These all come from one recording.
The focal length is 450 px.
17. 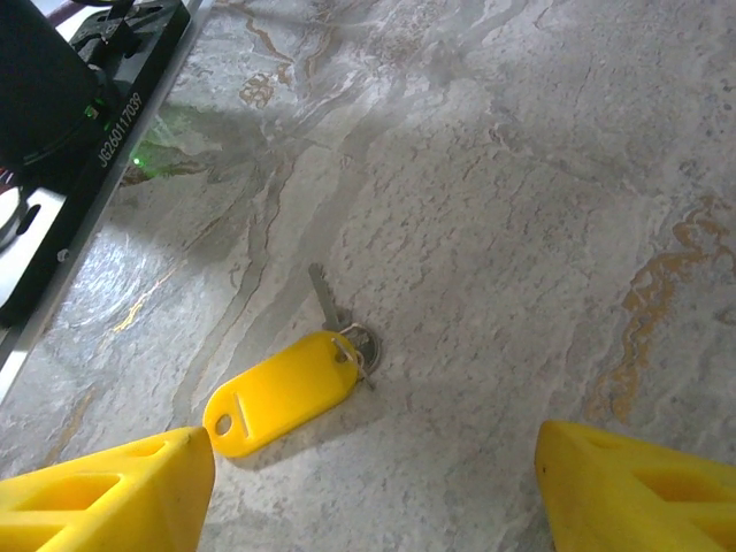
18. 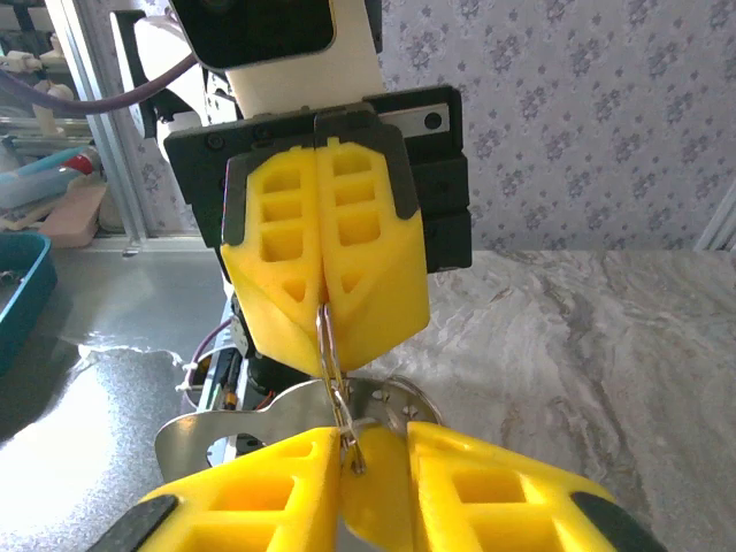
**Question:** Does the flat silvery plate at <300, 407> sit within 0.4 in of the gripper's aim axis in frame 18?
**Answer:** No.

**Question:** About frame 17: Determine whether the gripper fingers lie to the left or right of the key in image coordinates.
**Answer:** Right.

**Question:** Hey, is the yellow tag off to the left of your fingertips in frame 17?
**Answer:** Yes.

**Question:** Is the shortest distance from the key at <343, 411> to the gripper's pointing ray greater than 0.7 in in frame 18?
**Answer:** No.

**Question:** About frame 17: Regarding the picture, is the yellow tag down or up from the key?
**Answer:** Down.

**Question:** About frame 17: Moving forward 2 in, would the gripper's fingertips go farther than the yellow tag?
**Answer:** Yes.

